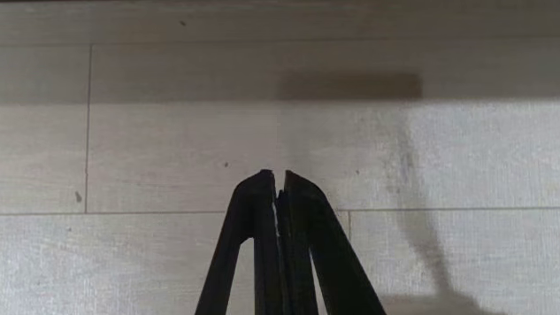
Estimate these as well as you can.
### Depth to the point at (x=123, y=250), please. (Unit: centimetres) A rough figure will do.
Approx. 61 centimetres

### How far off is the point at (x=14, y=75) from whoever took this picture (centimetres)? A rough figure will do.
Approx. 65 centimetres

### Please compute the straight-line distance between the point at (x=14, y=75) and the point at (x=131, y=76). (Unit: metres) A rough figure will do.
Approx. 0.13 metres

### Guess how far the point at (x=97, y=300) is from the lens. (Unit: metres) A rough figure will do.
Approx. 0.59 metres

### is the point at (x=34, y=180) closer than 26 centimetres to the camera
No

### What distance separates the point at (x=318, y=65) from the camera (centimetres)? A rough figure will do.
Approx. 67 centimetres

